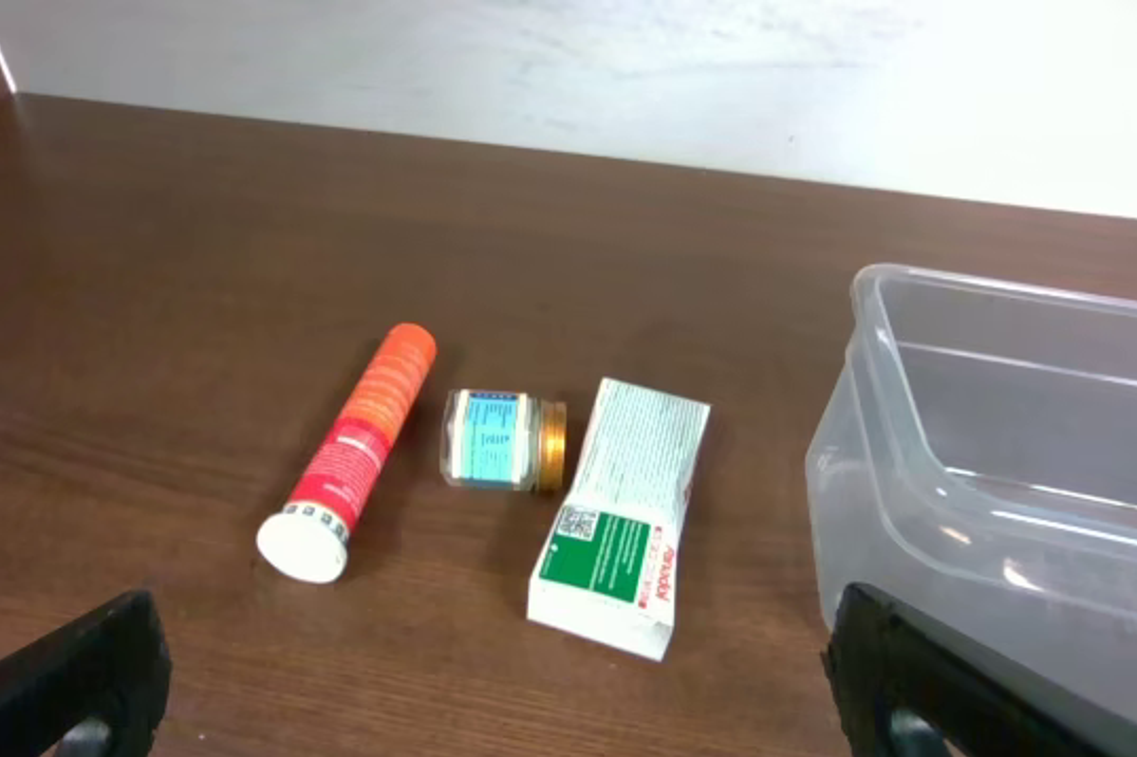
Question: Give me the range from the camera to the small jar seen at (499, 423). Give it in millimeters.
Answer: 284 millimeters.

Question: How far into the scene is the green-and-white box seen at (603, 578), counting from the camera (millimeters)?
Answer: 242 millimeters.

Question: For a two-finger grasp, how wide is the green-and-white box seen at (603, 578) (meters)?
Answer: 0.044 meters.

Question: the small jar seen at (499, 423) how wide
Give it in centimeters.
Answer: 5.0 centimeters.

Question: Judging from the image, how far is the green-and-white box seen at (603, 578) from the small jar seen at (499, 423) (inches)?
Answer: 3.0 inches.

